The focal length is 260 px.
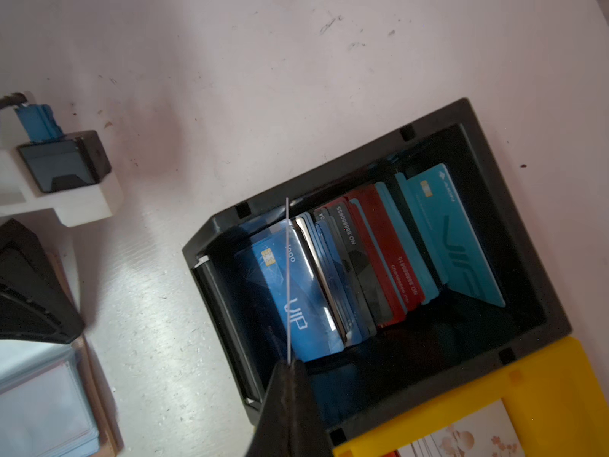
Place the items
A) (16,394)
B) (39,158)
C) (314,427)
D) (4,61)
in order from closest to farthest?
(314,427) < (39,158) < (16,394) < (4,61)

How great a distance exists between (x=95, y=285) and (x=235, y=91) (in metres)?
0.185

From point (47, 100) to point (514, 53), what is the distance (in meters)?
0.387

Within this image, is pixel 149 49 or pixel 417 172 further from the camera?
pixel 149 49

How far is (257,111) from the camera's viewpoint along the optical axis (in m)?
0.207

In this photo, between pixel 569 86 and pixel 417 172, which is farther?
pixel 569 86

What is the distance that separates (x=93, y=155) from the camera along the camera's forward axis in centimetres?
14.0

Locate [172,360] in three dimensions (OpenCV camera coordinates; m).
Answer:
(-0.105, 0.098, 0.197)

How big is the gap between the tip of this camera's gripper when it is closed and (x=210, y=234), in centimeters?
7.4

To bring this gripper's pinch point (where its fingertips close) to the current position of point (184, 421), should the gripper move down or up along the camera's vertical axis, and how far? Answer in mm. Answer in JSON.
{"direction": "down", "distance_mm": 92}

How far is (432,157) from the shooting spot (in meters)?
0.162

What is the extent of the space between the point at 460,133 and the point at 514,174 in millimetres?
121

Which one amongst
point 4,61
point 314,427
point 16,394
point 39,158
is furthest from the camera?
point 4,61

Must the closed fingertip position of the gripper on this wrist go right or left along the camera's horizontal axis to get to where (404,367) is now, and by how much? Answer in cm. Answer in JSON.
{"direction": "right", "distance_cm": 6.0}

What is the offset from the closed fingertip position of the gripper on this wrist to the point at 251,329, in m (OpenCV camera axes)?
(-0.031, 0.015, 0.081)

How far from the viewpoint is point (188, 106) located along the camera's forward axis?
0.205 m

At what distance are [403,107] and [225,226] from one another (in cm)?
17.4

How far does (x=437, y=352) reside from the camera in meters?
0.142

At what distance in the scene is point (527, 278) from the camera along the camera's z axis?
0.131 meters

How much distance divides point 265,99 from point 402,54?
11.8cm

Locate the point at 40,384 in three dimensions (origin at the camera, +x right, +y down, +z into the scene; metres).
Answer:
(-0.199, 0.110, 0.180)

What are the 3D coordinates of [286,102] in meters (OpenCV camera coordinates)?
(-0.016, -0.097, 0.208)

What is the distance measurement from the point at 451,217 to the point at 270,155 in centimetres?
13.6

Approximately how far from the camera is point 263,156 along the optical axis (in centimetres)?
20.6

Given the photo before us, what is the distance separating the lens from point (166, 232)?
0.200 metres

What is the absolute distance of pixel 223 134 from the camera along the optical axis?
0.205m

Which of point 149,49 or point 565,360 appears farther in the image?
point 149,49
